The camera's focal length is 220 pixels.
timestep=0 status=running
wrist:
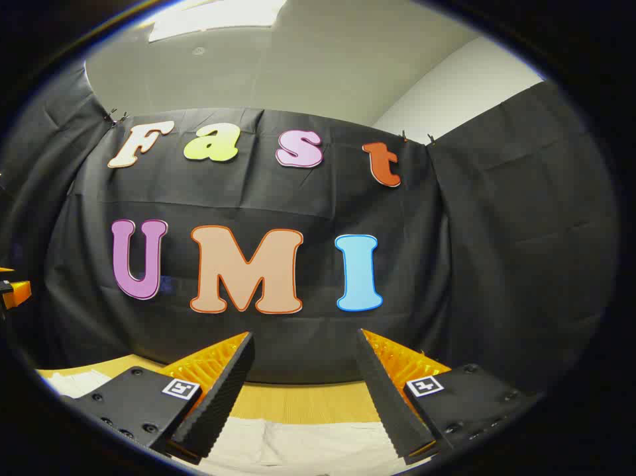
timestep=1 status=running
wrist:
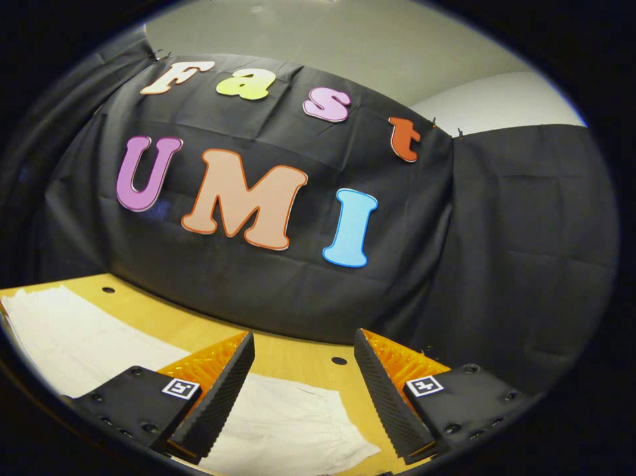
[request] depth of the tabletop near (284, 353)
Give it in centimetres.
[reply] 55.9
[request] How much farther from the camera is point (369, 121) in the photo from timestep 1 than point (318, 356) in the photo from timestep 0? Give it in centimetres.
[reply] 20.4
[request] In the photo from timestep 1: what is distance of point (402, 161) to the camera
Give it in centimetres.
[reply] 86.7
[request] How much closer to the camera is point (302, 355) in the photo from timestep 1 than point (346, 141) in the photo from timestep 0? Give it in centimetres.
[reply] 35.9
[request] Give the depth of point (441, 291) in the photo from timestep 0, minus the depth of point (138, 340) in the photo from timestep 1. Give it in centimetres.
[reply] 52.4
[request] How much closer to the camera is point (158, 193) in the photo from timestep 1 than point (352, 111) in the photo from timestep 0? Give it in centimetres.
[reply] 228.6
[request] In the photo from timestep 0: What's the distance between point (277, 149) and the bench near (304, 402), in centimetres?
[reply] 106.4
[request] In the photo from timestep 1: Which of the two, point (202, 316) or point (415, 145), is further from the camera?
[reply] point (415, 145)
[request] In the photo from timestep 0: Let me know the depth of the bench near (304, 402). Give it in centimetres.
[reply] 47.7
